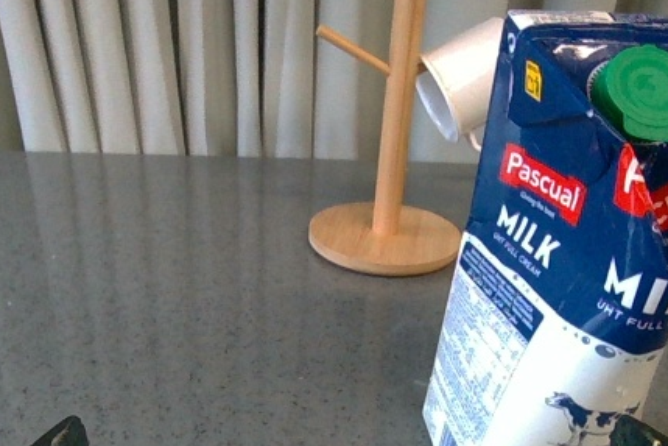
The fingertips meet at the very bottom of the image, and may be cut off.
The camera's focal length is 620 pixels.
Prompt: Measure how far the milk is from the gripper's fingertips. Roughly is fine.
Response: about 6 in

